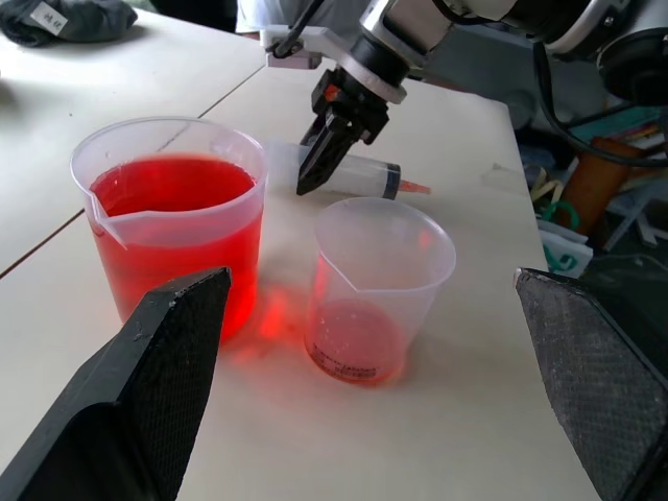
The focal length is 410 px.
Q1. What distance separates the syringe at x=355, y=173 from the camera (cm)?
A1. Its depth is about 37 centimeters.

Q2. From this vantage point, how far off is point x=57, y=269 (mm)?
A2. Somewhere near 271 millimeters.

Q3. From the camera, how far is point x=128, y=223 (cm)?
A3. Maybe 18 centimeters.

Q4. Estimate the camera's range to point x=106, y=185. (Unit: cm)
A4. It's 22 centimeters away.

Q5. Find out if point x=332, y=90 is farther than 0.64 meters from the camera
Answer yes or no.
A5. No.

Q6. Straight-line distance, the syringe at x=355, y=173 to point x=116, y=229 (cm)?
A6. My estimate is 23 centimeters.

